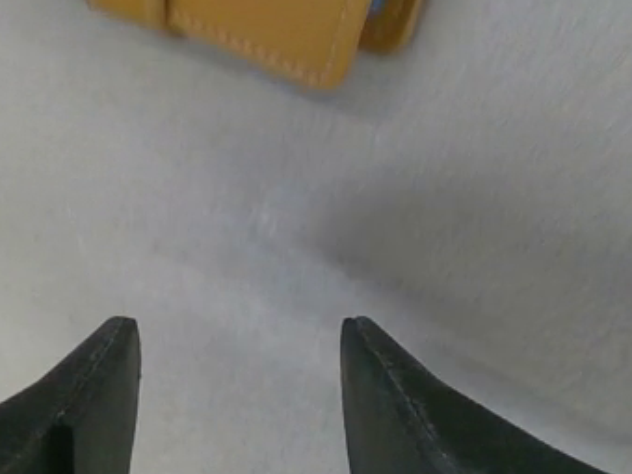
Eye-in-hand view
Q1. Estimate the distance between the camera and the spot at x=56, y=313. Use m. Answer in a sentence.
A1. Seen from the camera, the spot at x=56, y=313 lies at a depth of 0.214 metres.

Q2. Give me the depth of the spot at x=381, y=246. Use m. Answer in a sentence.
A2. The spot at x=381, y=246 is at a depth of 0.171 metres.

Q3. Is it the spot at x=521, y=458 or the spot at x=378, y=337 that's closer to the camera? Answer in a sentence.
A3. Of the spot at x=521, y=458 and the spot at x=378, y=337, the one in front from the camera's view is the spot at x=521, y=458.

